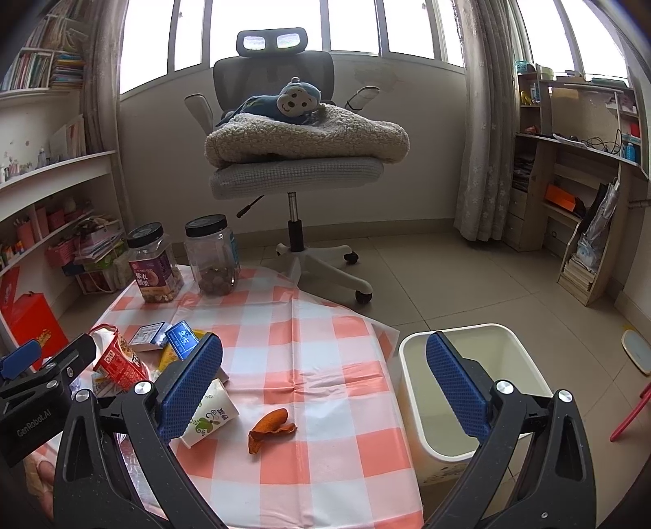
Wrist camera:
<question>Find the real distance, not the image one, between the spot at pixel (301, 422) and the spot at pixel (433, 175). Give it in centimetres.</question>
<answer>~148.0 centimeters</answer>
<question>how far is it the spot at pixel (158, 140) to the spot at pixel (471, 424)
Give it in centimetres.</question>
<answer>~157.7 centimeters</answer>
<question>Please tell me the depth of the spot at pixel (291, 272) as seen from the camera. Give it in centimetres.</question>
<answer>~88.3 centimeters</answer>
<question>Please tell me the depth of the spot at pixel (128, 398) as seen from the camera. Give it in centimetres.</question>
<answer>~5.4 centimeters</answer>
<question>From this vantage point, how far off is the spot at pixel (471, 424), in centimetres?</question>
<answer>~6.2 centimeters</answer>
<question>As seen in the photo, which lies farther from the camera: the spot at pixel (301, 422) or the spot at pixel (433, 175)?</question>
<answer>The spot at pixel (433, 175)</answer>
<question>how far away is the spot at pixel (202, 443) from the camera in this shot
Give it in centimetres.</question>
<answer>~22.4 centimeters</answer>
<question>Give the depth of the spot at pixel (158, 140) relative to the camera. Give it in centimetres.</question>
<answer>~104.1 centimeters</answer>
